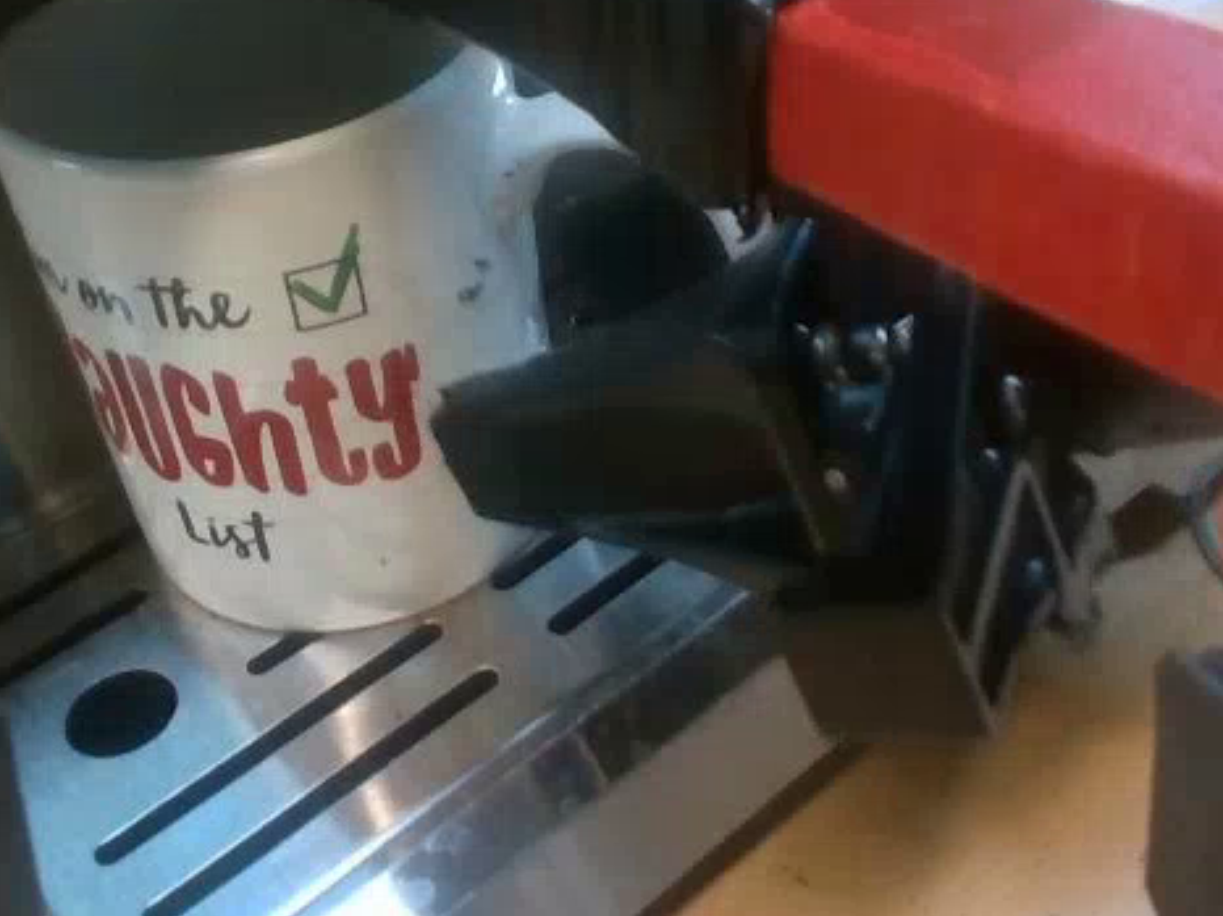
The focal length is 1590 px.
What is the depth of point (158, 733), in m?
0.261
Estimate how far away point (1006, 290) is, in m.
0.121
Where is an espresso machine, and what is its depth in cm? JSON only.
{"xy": [429, 812], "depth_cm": 24.3}
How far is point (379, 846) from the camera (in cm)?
23.9
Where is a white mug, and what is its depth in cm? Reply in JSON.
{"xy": [266, 177], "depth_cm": 21.5}
